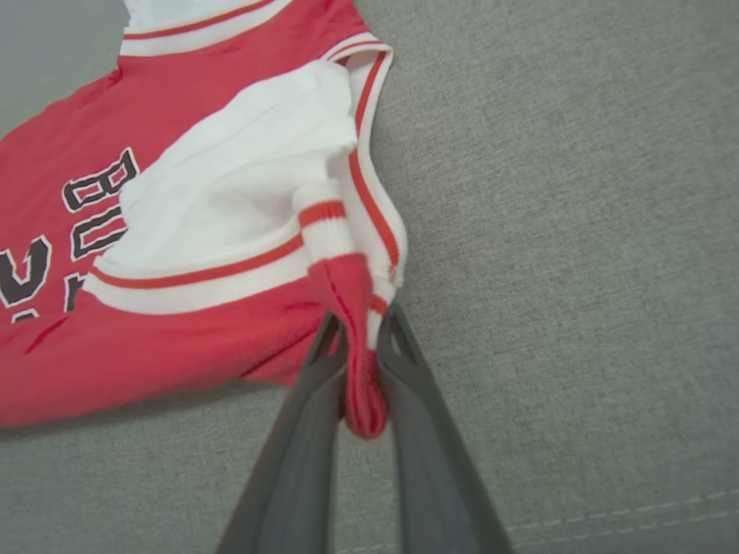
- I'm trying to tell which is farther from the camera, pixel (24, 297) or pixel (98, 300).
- Pixel (24, 297)
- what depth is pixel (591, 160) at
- Around 13.3 cm
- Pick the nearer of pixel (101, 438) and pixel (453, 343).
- Pixel (453, 343)
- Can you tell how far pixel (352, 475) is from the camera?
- Around 12.9 cm
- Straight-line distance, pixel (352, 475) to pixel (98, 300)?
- Around 13.0 cm
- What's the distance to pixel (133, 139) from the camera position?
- Around 21.0 cm
